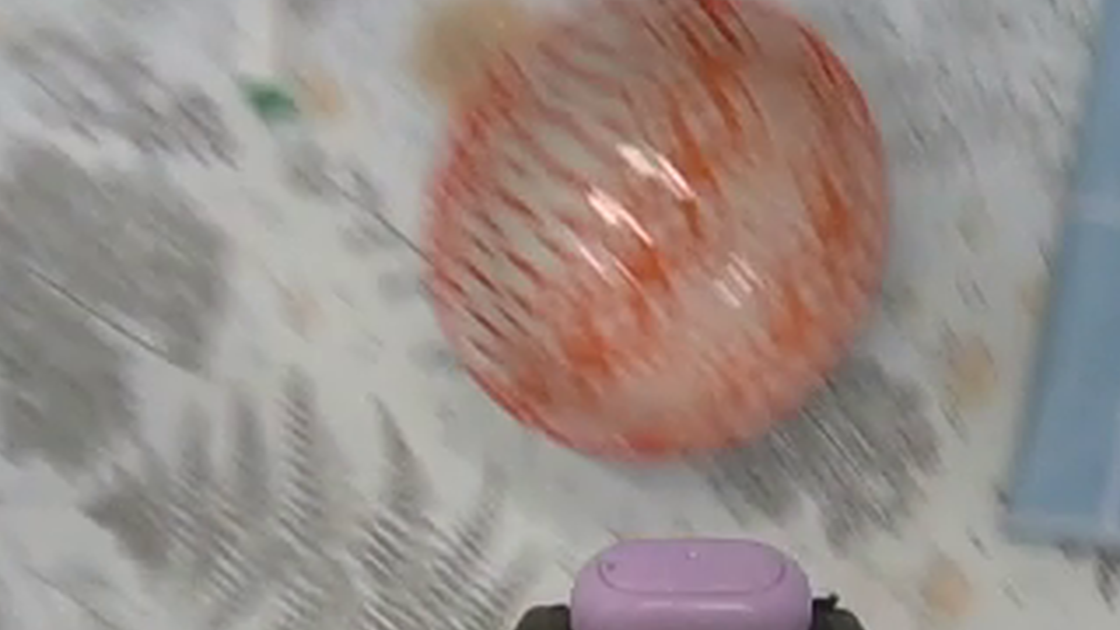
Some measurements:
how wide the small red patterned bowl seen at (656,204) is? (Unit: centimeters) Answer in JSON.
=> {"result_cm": 11.6}
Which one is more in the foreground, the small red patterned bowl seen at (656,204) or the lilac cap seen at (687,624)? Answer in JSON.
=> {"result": "lilac cap"}
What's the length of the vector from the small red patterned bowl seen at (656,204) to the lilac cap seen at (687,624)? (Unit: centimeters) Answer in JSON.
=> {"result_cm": 26.4}
